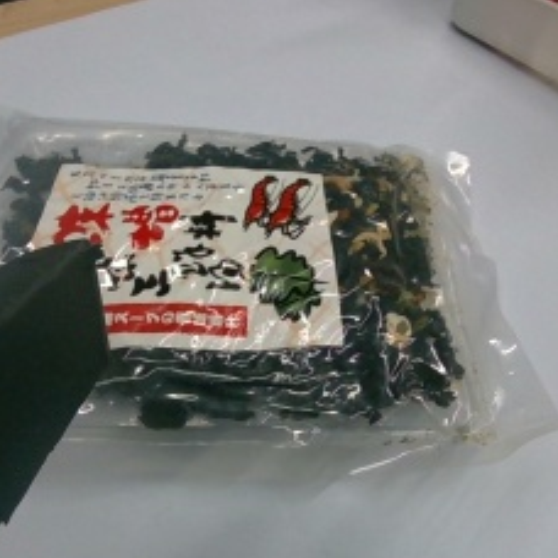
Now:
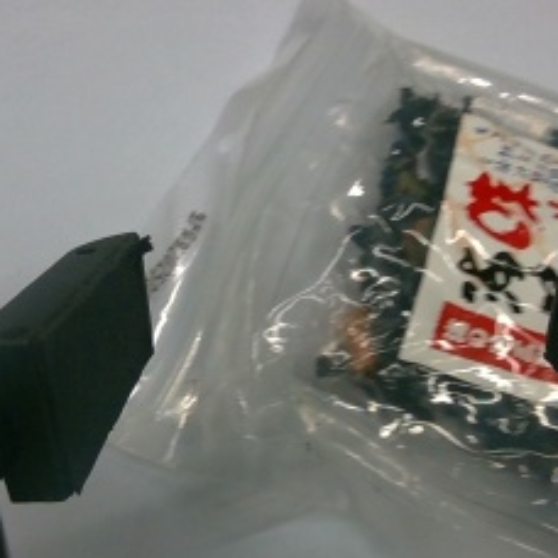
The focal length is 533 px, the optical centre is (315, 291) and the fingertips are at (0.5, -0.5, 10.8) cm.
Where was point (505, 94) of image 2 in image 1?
[105, 137]
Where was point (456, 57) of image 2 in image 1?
[68, 119]
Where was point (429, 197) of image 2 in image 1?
[27, 237]
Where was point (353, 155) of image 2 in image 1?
out of view
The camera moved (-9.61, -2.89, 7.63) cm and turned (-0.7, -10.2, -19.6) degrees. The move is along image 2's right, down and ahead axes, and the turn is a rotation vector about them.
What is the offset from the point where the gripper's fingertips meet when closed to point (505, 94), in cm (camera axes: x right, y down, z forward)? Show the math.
Same point in image 1: (105, 137)
Lens distortion: small
With the camera's turn undone = (105, 137) rotated by (0.7, 10.2, 19.6) degrees = (267, 93)
Disparity in x = 267 - 505 = -238 px
Pixels from centre = 267 - 315 = -48 px
Depth = (focal length * move right - pixels from centre * move ahead) / disparity = (533 * (-9.61) - (-48) * 7.63) / (-238) = (-5122.13 - (-366.24)) / (-238) = -4755.89 / (-238) = 20.0 cm
Right of the camera = (x - centre x) * depth / focal length = (505 - 315) * 20.0 / 533 = 7.1 cm
Down from the camera = (y - centre y) * depth / focal length = (94 - 291) * 20.0 / 533 = -7.4 cm
Offset = (right, down, depth) - fingertips = (7.1, -7.4, 20.0) - (0.5, -0.5, 10.8) = (6.6, -6.9, 9.2) cm
Between the fingers? no
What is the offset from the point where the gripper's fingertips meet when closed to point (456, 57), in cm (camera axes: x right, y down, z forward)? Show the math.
Same point in image 1: (68, 119)
Lens distortion: small
With the camera's turn undone = (68, 119) rotated by (0.7, 10.2, 19.6) degrees = (241, 67)
Disparity in x = 241 - 456 = -215 px
Pixels from centre = 241 - 315 = -74 px
Depth = (focal length * move right - pixels from centre * move ahead) / disparity = (533 * (-9.61) - (-74) * 7.63) / (-215) = (-5122.13 - (-564.62)) / (-215) = -4557.51 / (-215) = 21.2 cm
Right of the camera = (x - centre x) * depth / focal length = (456 - 315) * 21.2 / 533 = 5.6 cm
Down from the camera = (y - centre y) * depth / focal length = (57 - 291) * 21.2 / 533 = -9.3 cm
Offset = (right, down, depth) - fingertips = (5.6, -9.3, 21.2) - (0.5, -0.5, 10.8) = (5.1, -8.8, 10.4) cm
Between the fingers? no
